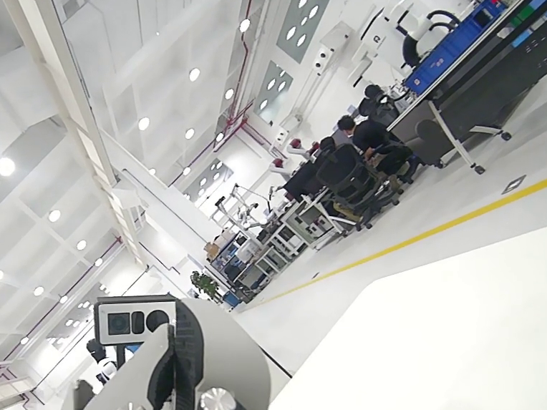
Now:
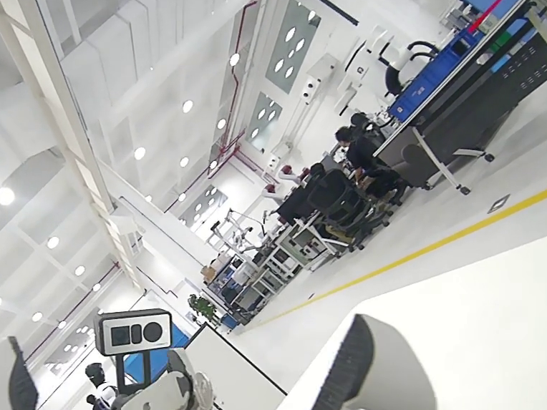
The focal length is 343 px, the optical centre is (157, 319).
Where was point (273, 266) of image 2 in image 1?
[277, 244]
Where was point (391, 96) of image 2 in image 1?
[408, 68]
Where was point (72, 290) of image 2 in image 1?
[74, 264]
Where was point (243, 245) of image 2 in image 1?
[248, 221]
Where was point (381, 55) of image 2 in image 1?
[400, 24]
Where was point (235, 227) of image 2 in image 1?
[241, 203]
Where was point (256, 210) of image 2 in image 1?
[262, 186]
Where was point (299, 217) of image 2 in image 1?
[307, 194]
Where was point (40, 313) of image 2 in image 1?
[42, 287]
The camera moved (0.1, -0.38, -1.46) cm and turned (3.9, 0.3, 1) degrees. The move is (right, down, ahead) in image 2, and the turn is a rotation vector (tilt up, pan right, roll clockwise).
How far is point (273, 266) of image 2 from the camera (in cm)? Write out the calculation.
Same point in image 1: (277, 244)
Lens distortion: small
Without the rotation = (277, 244) rotated by (-3.9, -0.3, -1) degrees = (272, 266)
Parallax in x = 272 - 273 = -1 px, too small to triangulate
Depth ≈ 598.1 cm
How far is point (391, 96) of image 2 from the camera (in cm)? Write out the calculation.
Same point in image 1: (408, 68)
Lens distortion: too large to triangulate
Depth ≈ 323.2 cm
